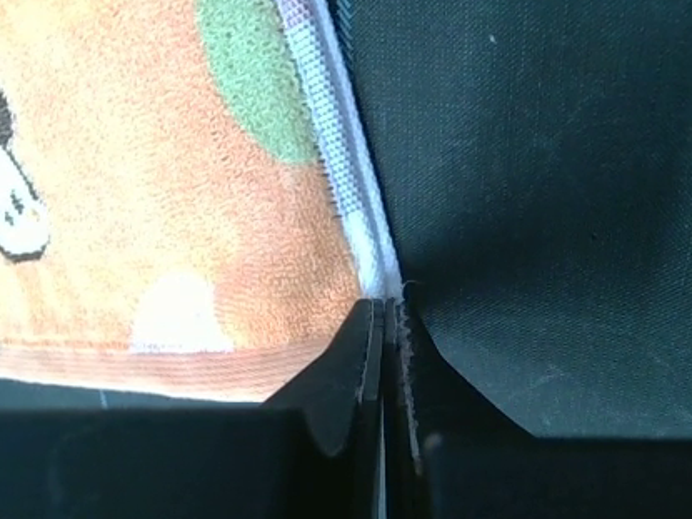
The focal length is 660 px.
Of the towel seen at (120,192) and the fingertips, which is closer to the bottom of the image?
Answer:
the fingertips
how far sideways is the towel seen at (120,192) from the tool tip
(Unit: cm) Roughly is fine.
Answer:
left: 7 cm
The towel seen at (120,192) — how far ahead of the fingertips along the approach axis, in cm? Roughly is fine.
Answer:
4 cm
